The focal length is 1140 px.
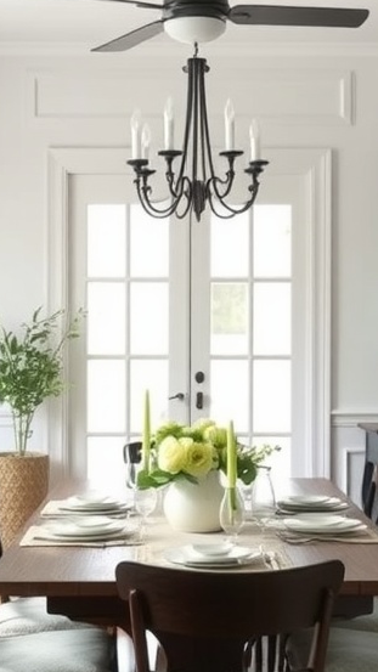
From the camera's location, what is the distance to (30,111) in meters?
5.92

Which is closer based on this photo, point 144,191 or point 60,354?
point 144,191

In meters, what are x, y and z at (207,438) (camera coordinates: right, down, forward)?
(0.05, 0.30, 3.36)

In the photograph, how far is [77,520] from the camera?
3498mm

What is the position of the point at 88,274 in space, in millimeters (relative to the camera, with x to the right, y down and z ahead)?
(-527, -322, 5968)

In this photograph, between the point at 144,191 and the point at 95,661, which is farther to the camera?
the point at 144,191

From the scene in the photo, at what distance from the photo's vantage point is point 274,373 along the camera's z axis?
19.6ft

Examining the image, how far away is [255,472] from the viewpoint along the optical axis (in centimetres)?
336

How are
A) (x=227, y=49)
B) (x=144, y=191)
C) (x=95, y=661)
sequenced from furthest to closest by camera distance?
(x=227, y=49), (x=144, y=191), (x=95, y=661)

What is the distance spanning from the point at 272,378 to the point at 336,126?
4.41ft

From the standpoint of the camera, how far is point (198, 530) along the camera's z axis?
3.37 m

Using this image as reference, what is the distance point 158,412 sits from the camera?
19.7 feet

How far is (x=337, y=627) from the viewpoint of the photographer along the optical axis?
3451 millimetres

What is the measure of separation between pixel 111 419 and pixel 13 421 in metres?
0.51

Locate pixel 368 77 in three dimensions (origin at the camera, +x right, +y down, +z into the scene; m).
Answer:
(0.93, -1.34, 5.97)

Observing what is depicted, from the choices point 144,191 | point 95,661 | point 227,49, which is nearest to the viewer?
point 95,661

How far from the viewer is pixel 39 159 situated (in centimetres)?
593

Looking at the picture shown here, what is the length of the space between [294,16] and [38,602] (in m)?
2.03

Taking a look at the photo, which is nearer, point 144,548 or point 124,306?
point 144,548

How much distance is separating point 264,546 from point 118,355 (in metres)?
2.93

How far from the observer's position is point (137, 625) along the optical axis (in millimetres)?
2424

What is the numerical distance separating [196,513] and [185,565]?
0.55 m

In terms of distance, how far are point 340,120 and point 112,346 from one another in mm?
1665
